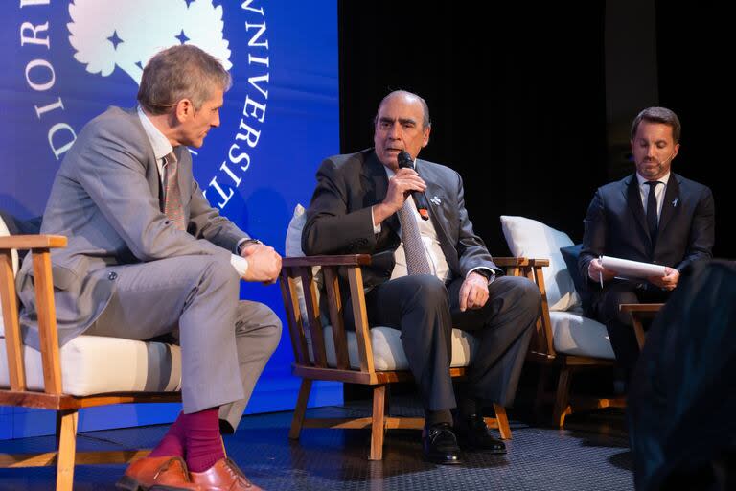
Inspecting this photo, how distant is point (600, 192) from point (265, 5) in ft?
5.70

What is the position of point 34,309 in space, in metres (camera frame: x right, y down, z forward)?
(-0.84, 0.16, 2.19)

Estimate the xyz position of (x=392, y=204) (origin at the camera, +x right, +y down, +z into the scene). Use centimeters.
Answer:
(8, -14, 300)

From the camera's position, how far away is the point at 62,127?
10.6 feet

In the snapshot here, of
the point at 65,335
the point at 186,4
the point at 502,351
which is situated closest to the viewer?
the point at 65,335

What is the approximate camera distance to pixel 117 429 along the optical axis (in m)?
3.38

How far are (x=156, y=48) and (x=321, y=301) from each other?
1276 millimetres

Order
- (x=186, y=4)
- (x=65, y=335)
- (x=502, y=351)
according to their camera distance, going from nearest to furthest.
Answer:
(x=65, y=335)
(x=502, y=351)
(x=186, y=4)

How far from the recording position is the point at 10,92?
309 centimetres

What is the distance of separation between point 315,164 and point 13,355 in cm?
214

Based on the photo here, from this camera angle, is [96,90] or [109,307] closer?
[109,307]

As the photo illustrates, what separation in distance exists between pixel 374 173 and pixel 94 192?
4.10ft

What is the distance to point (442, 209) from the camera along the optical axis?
3.38 m

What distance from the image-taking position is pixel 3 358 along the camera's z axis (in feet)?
7.40

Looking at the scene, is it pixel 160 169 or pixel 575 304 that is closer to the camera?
pixel 160 169

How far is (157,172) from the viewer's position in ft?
8.00

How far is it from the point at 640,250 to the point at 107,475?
2365mm

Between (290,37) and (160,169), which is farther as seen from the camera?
(290,37)

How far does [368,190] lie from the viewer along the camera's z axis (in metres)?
3.25

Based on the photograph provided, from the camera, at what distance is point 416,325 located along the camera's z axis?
280 cm

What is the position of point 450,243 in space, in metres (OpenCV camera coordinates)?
(0.32, -0.01, 3.32)

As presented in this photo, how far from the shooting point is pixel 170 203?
2.52 m

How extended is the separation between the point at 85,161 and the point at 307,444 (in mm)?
1370
